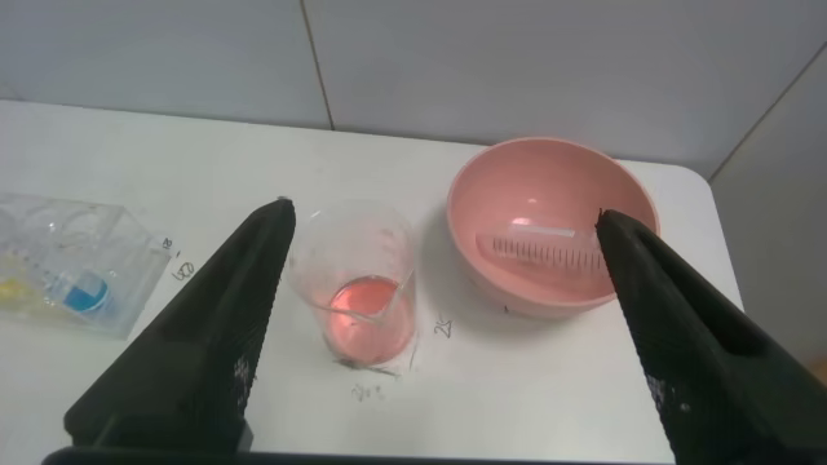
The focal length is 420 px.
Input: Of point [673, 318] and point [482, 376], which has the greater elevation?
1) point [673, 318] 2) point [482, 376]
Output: 1) point [673, 318]
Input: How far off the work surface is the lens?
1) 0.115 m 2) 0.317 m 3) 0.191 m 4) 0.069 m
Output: 2) 0.317 m
